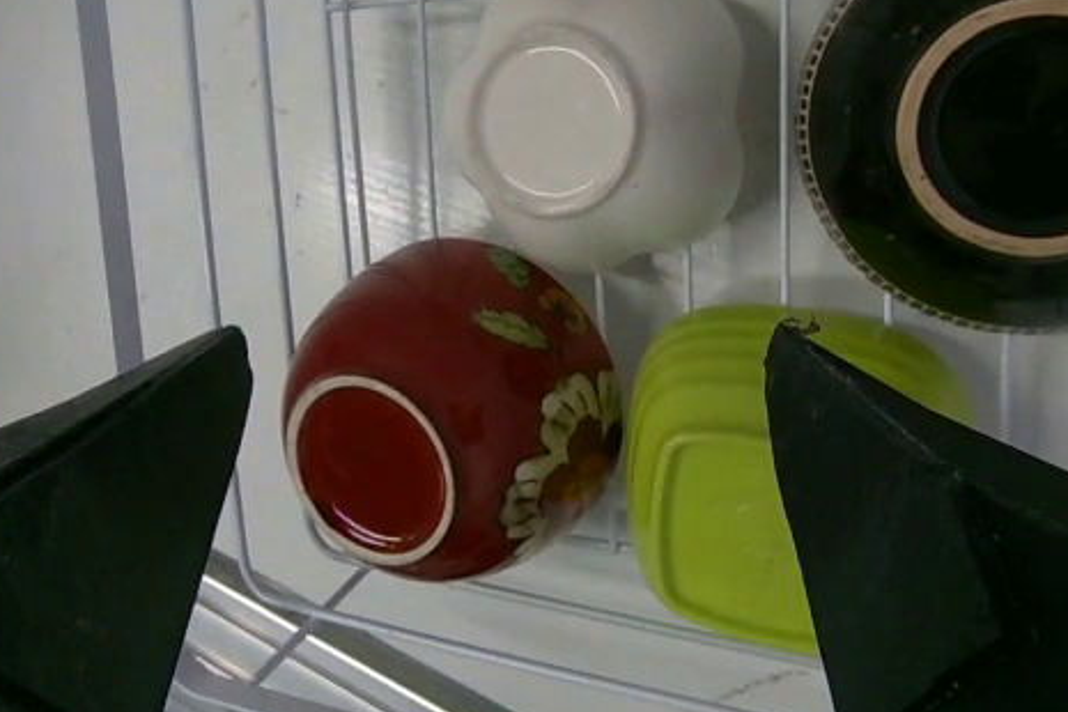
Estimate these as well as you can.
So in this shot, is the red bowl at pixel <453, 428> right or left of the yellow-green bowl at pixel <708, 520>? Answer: left
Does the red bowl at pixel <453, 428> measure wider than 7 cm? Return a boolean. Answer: true
